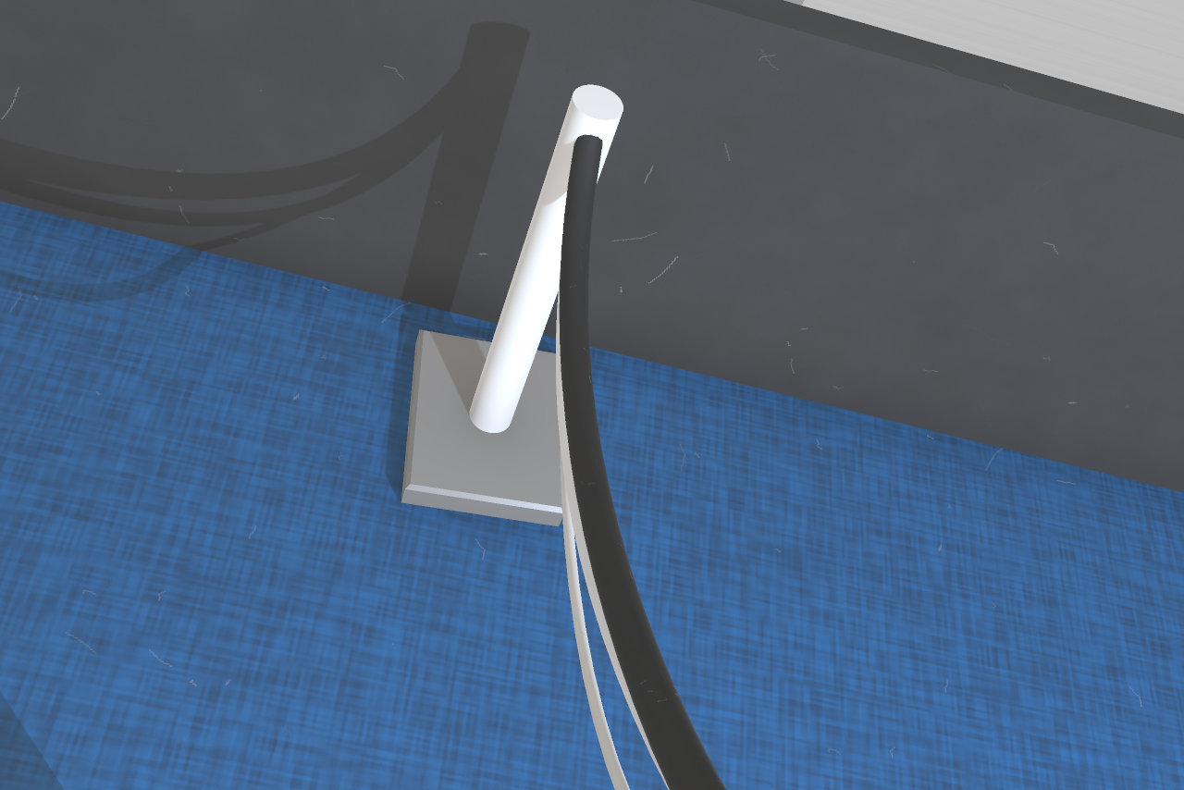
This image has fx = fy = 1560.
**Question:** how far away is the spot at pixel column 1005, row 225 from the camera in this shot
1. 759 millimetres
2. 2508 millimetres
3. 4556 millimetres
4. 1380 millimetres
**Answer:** 1.

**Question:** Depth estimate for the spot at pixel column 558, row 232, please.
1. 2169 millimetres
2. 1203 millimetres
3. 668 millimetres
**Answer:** 3.

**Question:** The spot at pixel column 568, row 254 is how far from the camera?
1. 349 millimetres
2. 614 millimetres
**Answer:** 2.

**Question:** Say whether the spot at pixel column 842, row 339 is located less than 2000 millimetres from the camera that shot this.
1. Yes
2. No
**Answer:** 1.

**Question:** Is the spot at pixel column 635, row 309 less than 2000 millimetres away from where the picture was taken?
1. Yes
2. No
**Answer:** 1.

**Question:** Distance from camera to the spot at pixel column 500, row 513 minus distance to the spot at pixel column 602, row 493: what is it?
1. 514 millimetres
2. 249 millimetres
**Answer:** 2.

